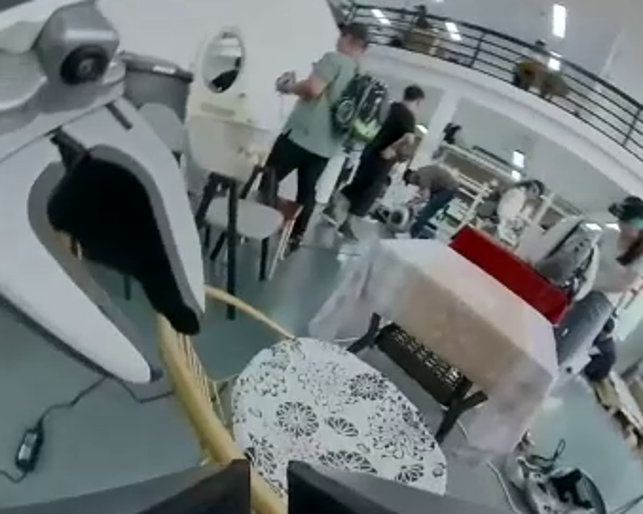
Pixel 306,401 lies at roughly 48.8 centimeters from the camera.
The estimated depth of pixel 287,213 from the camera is 173.5 centimeters.
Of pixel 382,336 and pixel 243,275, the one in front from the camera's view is pixel 382,336.
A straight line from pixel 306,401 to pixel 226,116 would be 286.9 centimeters long.
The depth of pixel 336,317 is 96.7 centimeters.
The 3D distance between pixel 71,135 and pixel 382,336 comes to 108.3 centimeters.
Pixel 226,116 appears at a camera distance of 266.0 centimeters.
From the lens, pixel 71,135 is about 8.3 centimeters away.
